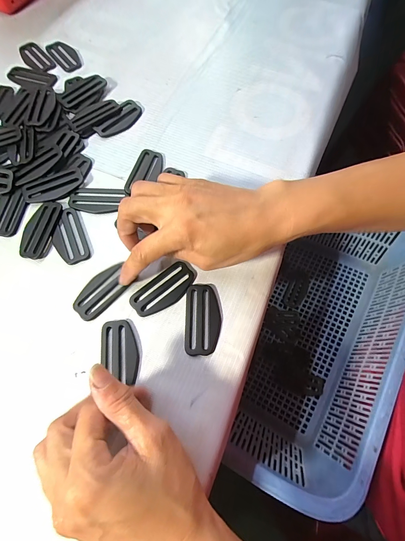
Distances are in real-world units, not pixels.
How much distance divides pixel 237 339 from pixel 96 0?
526 millimetres

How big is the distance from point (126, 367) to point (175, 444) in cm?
7.2

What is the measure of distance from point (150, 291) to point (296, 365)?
257mm

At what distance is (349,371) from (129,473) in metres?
0.308

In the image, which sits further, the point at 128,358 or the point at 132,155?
the point at 132,155

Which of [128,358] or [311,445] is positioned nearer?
[128,358]

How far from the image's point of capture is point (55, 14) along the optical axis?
0.394 m

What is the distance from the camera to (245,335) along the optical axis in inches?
9.22

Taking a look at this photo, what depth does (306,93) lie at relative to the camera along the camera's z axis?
1.109ft

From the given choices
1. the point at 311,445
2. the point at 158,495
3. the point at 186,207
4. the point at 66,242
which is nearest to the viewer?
the point at 158,495

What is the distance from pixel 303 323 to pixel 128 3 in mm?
535

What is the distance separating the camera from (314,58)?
0.365 meters

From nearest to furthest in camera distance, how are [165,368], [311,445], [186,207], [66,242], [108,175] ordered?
[186,207]
[165,368]
[66,242]
[108,175]
[311,445]

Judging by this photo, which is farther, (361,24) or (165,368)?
(361,24)

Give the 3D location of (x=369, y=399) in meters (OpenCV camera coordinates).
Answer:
(0.177, 0.136, 0.297)

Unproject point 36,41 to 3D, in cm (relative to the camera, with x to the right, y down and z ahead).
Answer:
(-22.1, -30.3, 37.1)

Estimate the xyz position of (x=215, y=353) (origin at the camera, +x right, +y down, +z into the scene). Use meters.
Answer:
(0.011, 0.068, 0.229)

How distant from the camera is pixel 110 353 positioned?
8.82 inches

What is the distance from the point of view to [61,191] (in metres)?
0.280

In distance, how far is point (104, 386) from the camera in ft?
0.567

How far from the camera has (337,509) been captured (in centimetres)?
24.8

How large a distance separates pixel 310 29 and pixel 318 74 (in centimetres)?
9.2

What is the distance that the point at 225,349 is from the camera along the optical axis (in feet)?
0.754
